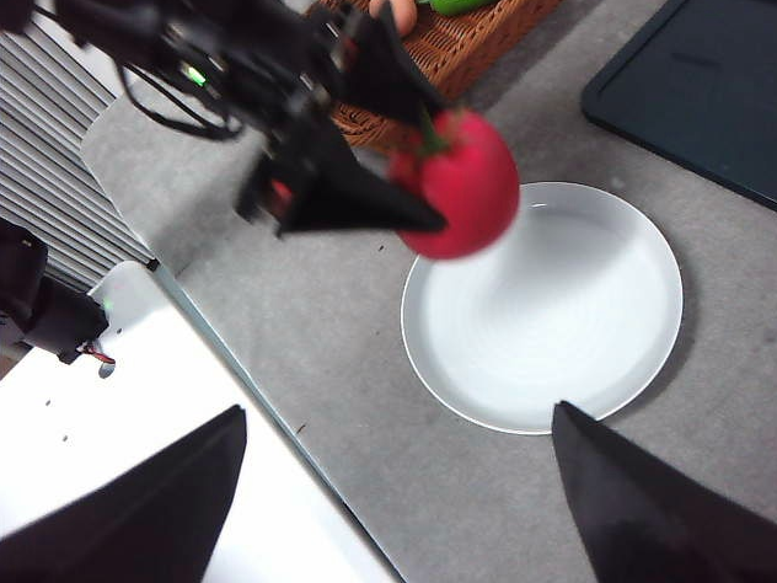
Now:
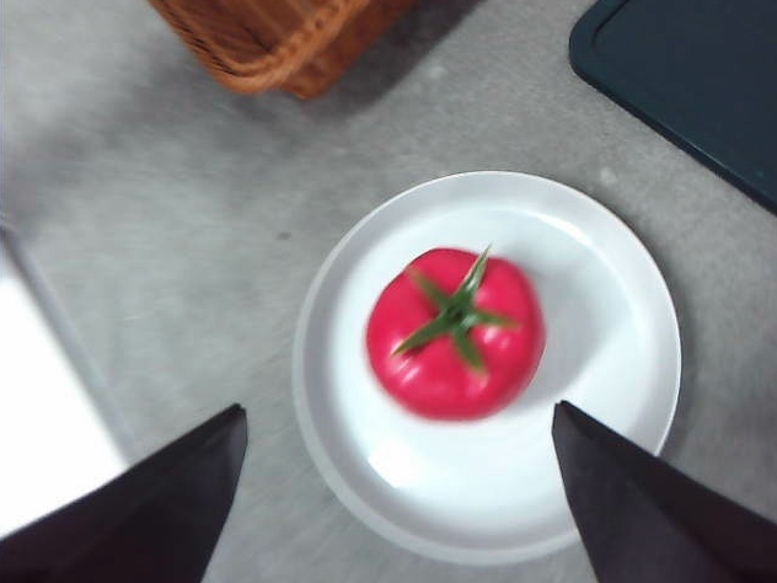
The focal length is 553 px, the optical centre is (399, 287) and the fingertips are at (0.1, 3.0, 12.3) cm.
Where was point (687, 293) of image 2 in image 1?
[684, 250]
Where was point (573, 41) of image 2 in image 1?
[583, 99]
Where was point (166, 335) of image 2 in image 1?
[297, 325]
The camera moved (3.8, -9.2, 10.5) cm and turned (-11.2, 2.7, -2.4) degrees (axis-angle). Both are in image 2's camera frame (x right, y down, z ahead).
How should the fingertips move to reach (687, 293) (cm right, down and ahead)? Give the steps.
Match in image 1: (684, 250)
Lens distortion: small
With the camera's turn undone = (684, 250) rotated by (11.2, -2.7, 2.4) degrees = (663, 152)
Disparity in y = 152 − 293 = -141 px
Pixels from centre = 152 − 287 = -135 px
Depth = (focal length × move down − pixels from centre × move ahead) / disparity = (553 × (-9.2) − (-135) × 10.5) / (-141) = (-5087.6 − (-1417.5)) / (-141) = -3670.1 / (-141) = 26.0 cm
Right of the camera = (x − centre x) × depth / focal length = (687 − 399) × 26.0 / 553 = 13.5 cm
Down from the camera = (y − centre y) × depth / focal length = (293 − 287) × 26.0 / 553 = 0.3 cm
From the fingertips = (right, down, depth) − fingertips = (13.5, 0.3, 26.0) − (0.1, 3.0, 12.3) = (13.4, -2.7, 13.7) cm
Is that point where the fingertips would close? no
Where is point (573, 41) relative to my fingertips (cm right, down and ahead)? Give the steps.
Match in image 1: (583, 99)
Lens distortion: small
With the camera's turn undone = (583, 99) rotated by (11.2, -2.7, 2.4) degrees = (580, -19)
Disparity in y = -19 − 41 = -60 px
Pixels from centre = -19 − 287 = -306 px
Depth = (focal length × move down − pixels from centre × move ahead) / disparity = (553 × (-9.2) − (-306) × 10.5) / (-60) = (-5087.6 − (-3213)) / (-60) = -1874.6 / (-60) = 31.2 cm
Right of the camera = (x − centre x) × depth / focal length = (573 − 399) × 31.2 / 553 = 9.8 cm
Down from the camera = (y − centre y) × depth / focal length = (41 − 287) × 31.2 / 553 = -13.9 cm
From the fingertips = (right, down, depth) − fingertips = (9.8, -13.9, 31.2) − (0.1, 3.0, 12.3) = (9.7, -16.9, 18.9) cm
Is that point where the fingertips would close? no
